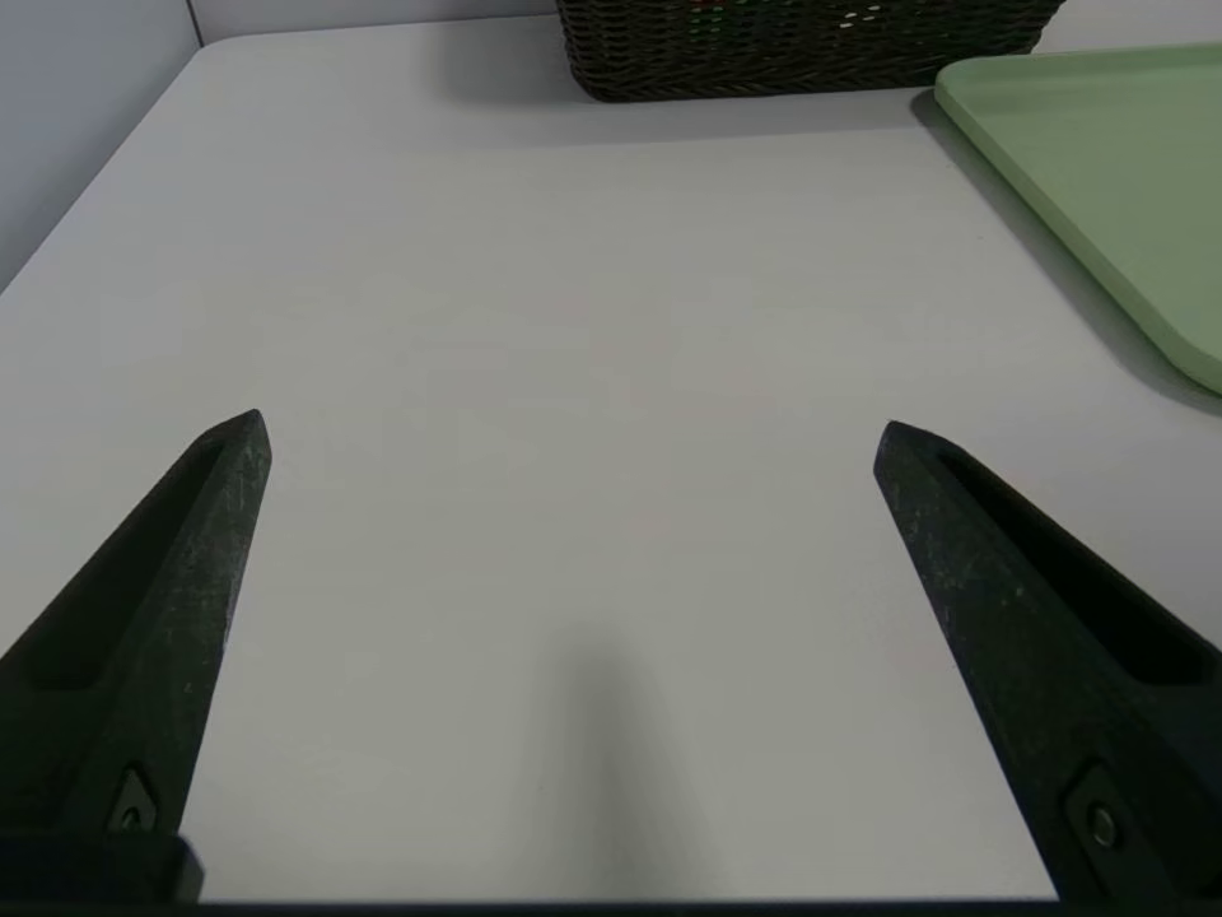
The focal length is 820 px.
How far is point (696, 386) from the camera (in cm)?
26.9
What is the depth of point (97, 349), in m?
0.309
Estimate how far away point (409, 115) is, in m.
0.445
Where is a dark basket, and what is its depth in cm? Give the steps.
Position in the image: (657, 49)
Edge pixels: (567, 50), (1026, 50)
Size in the image = 1026 − 567 = 459 px
True size ≈ 23.2 cm
Depth = focal length × true size / size in the image = 820 × 23.2 / 459 = 41.4 cm
